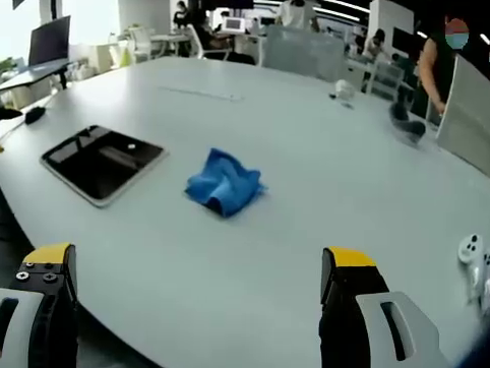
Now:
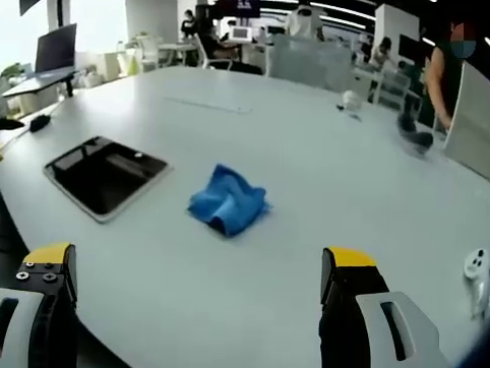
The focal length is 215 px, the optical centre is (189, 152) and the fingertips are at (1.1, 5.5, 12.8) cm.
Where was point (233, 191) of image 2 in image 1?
[229, 174]
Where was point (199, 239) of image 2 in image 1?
[196, 221]
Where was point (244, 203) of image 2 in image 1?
[239, 186]
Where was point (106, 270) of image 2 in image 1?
[105, 255]
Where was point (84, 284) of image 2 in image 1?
[83, 280]
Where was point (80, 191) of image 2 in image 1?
[77, 178]
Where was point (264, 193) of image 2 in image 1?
[259, 175]
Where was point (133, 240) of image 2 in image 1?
[131, 223]
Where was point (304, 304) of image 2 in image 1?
[302, 293]
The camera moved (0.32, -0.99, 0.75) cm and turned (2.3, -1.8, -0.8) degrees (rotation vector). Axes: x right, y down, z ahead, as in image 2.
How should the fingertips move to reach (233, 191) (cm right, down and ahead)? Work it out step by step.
Same point in image 1: (229, 174)
Lens distortion: small
Without the rotation = (229, 174) rotated by (-2.3, 1.8, 0.8) degrees = (236, 184)
Disparity in y = 184 − 191 = -7 px, too small to triangulate
Estimated depth ≈ 29.4 cm
Right of the camera ≈ 6.2 cm
Down from the camera ≈ 5.5 cm
Offset = (right, down, depth) − fingertips = (6.2, 5.5, 29.4) − (1.1, 5.5, 12.8) = (5.1, 0.0, 16.6) cm
Is that point where the fingertips would close? no
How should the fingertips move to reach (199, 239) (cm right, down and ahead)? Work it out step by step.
Same point in image 1: (196, 221)
Lens distortion: small
Without the rotation = (196, 221) rotated by (-2.3, 1.8, 0.8) degrees = (202, 231)
Disparity in y = 231 − 239 = -8 px, too small to triangulate
Estimated depth ≈ 24.7 cm
Right of the camera ≈ 1.2 cm
Down from the camera ≈ 10.5 cm
Offset = (right, down, depth) − fingertips = (1.2, 10.5, 24.7) − (1.1, 5.5, 12.8) = (0.1, 5.0, 11.9) cm
Is that point where the fingertips would close? no
